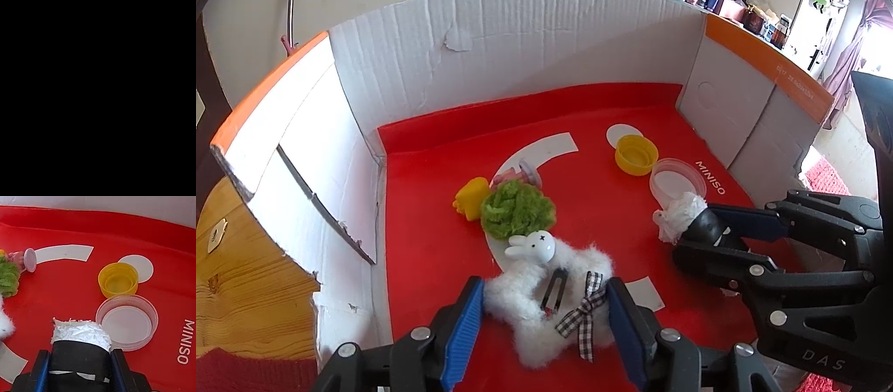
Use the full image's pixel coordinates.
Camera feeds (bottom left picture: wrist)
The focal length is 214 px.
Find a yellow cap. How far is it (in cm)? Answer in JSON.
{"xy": [118, 280], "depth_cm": 15.9}
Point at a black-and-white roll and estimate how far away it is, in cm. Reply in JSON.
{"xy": [80, 368], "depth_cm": 10.0}
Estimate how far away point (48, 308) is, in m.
0.160
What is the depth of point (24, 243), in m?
0.211
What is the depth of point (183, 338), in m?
0.130
